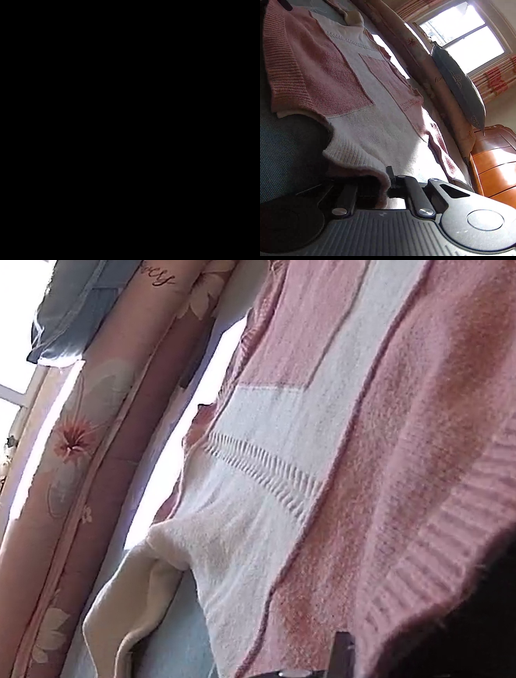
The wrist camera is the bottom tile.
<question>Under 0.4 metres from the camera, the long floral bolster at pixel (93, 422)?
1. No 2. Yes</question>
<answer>1</answer>
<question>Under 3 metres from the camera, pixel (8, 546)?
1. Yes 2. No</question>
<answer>1</answer>
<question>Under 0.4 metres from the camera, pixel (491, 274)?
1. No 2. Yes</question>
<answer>2</answer>
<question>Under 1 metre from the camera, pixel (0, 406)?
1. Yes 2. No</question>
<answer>2</answer>
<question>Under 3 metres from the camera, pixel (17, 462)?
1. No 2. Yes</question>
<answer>2</answer>
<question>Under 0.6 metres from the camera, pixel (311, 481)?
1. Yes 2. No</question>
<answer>1</answer>
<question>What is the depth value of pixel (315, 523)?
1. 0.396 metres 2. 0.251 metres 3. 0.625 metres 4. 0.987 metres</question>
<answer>2</answer>
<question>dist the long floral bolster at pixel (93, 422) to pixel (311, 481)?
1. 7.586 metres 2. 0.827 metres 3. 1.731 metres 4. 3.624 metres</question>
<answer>2</answer>
